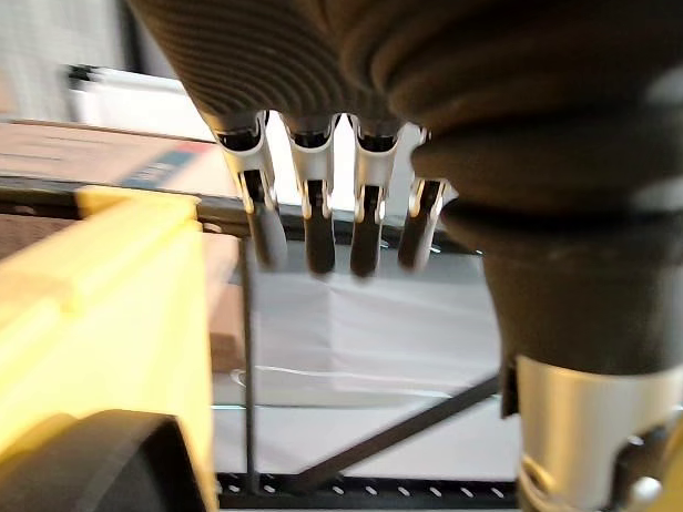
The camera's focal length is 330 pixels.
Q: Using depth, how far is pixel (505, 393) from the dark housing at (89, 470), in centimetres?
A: 17.5 cm
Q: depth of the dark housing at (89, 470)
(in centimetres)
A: 14.6 cm
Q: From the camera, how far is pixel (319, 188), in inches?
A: 6.0 in
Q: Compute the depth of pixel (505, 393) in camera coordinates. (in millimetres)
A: 73 mm
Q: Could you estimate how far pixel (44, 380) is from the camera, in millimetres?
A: 150 mm
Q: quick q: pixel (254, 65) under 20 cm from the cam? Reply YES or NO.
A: YES
